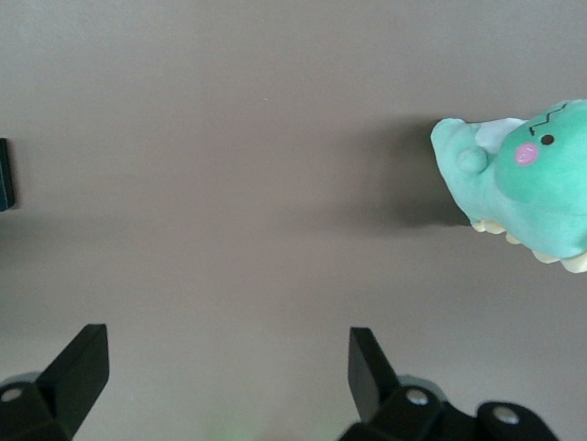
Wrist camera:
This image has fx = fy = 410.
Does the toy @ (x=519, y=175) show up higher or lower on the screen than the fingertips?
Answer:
Higher.
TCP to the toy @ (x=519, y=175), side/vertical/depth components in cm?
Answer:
Right 21.5 cm; up 5.1 cm; forward 15.9 cm.
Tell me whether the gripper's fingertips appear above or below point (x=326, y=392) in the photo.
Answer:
Above.
